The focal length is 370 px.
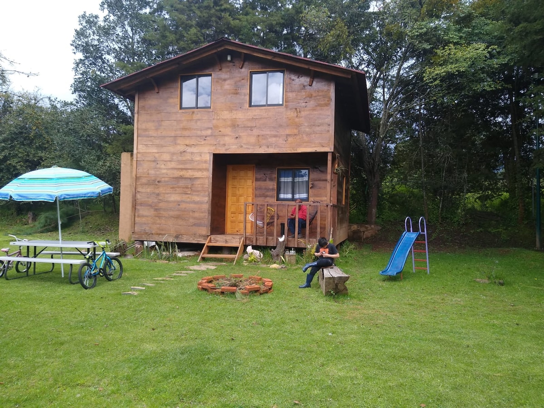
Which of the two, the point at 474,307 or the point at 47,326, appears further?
the point at 474,307

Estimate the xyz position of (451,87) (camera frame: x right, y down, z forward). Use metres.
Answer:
(7.28, -4.74, 15.14)

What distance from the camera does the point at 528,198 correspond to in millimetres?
16172

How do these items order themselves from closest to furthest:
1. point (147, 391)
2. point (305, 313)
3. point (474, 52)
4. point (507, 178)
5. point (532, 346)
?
point (147, 391) → point (532, 346) → point (305, 313) → point (474, 52) → point (507, 178)

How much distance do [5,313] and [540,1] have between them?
1327 centimetres

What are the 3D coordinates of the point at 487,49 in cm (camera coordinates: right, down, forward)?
(793, -568, 1373)

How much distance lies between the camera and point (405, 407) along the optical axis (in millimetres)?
3221

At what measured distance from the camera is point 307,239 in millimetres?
10633

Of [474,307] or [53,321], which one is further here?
[474,307]

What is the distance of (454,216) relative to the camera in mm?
17734

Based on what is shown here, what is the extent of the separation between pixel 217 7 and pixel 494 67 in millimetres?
14785

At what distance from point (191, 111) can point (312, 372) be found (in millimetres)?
10004

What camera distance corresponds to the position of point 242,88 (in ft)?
38.6

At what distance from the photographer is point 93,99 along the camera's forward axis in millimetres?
22734

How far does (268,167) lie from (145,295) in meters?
7.25

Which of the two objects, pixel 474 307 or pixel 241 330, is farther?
pixel 474 307

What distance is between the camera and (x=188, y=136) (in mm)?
12062

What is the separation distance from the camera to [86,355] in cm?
419

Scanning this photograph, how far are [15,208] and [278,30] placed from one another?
19.5 metres

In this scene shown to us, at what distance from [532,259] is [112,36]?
82.8 ft

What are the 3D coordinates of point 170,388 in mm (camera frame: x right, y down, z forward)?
(-944, 1721, 3475)

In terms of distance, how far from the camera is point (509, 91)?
51.9 ft

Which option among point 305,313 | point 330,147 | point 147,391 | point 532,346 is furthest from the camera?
point 330,147
